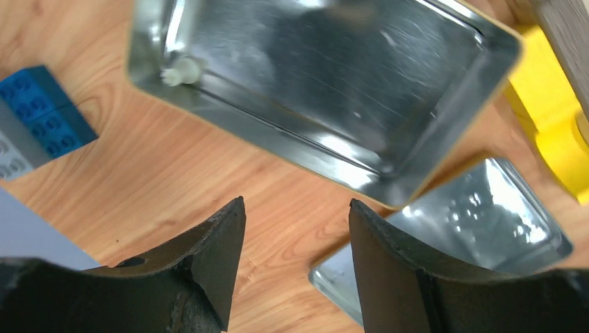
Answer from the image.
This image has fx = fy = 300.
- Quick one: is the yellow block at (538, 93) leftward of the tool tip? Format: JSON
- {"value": false}
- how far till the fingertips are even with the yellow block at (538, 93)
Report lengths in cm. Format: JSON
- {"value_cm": 6.4}
